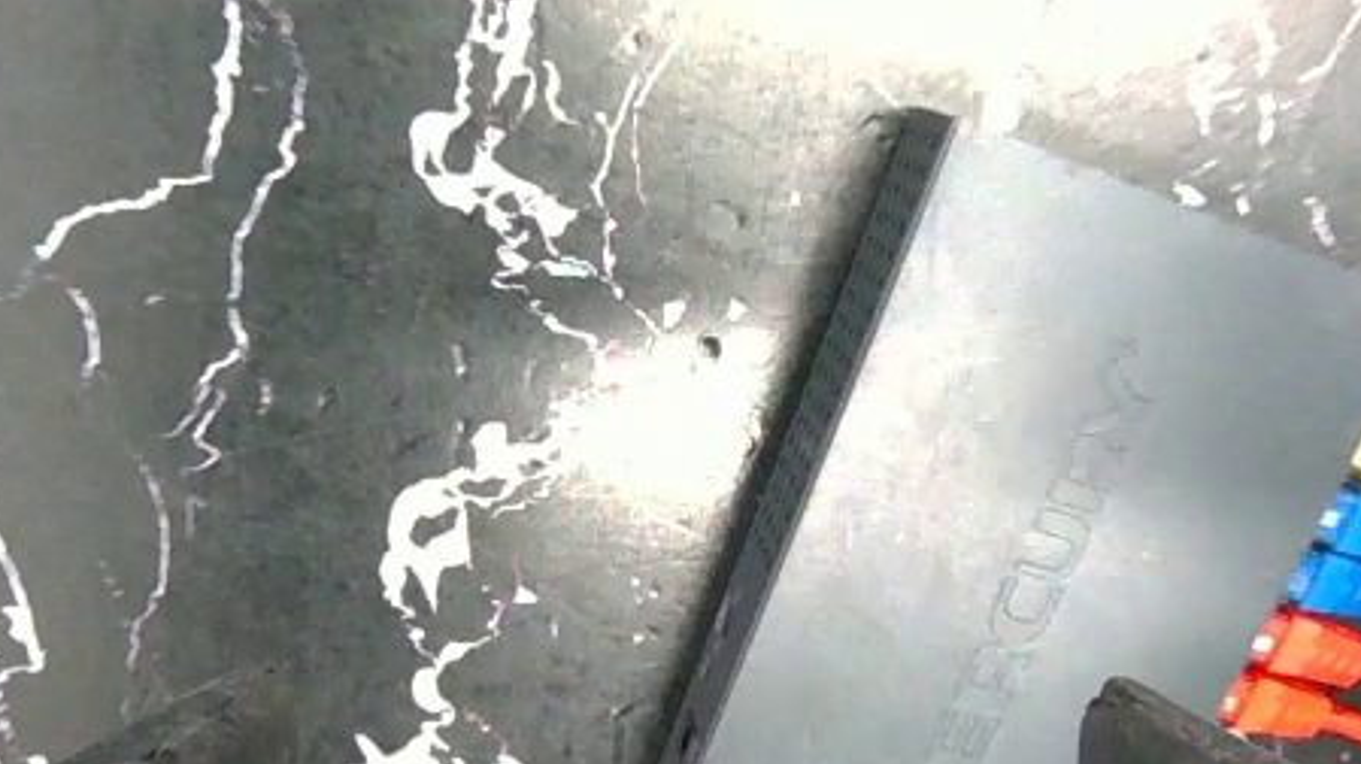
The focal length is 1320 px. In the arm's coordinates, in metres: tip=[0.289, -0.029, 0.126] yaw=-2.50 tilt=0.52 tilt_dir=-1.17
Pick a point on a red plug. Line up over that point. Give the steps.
Red plug: pixel (1314, 650)
Going straight down, the gripper lands at: (615, 423)
Offset right in the picture ≈ 0.144 m
Offset up in the picture ≈ -0.049 m
Picture right, in the arm's axes = (cos(yaw), sin(yaw)) = (cos(-2.50), sin(-2.50)) = (-0.801, -0.598)
Picture up, in the arm's axes = (-sin(yaw), cos(yaw)) = (0.598, -0.801)
Move = offset right × picture right + offset up × picture up = 0.144 × (-0.801, -0.598) + (-0.049) × (0.598, -0.801) = (-0.145, -0.047) m
New position = tip + move = (0.289, -0.029) + (-0.145, -0.047) = (0.144, -0.076) m
Distance to move = √((-0.145)² + (-0.047)²) = 0.152 m
Already lined up (within 0.02 m)? 0.152 ≥ 0.02, so no
